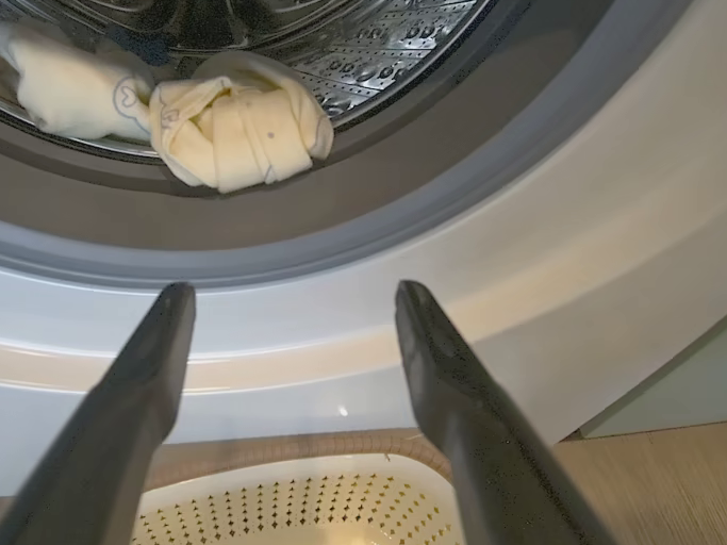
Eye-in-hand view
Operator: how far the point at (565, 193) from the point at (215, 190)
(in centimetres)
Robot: My estimate is 16.5 centimetres.
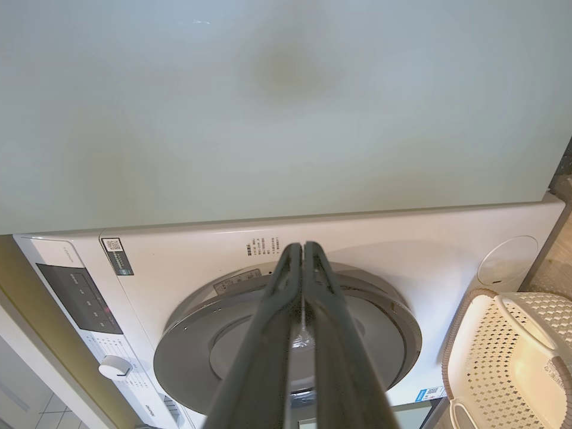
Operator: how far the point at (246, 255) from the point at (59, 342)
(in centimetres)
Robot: My estimate is 33.5 centimetres.
